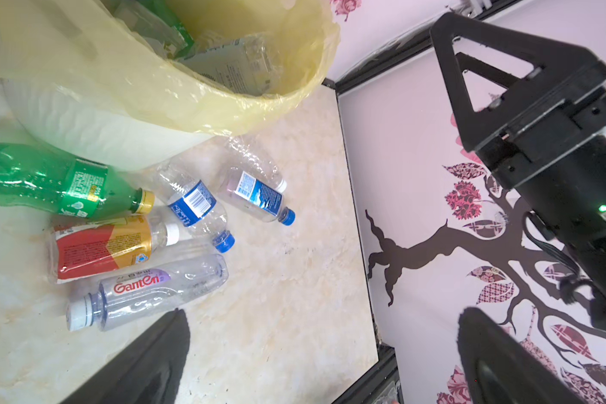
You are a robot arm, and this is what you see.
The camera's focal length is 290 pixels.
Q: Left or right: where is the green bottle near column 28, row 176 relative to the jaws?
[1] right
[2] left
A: [2] left
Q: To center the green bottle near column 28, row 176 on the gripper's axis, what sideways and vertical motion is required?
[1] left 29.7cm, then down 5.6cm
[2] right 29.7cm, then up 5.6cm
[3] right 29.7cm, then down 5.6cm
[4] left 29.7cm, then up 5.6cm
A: [1] left 29.7cm, then down 5.6cm
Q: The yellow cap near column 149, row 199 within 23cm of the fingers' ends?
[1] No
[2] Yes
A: [1] No
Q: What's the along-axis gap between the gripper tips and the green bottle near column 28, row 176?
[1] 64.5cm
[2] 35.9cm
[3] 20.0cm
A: [3] 20.0cm
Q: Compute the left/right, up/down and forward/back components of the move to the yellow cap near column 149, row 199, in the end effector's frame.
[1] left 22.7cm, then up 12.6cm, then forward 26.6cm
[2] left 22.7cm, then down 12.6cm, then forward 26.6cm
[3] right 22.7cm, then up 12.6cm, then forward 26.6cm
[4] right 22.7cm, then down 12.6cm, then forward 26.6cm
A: [2] left 22.7cm, then down 12.6cm, then forward 26.6cm
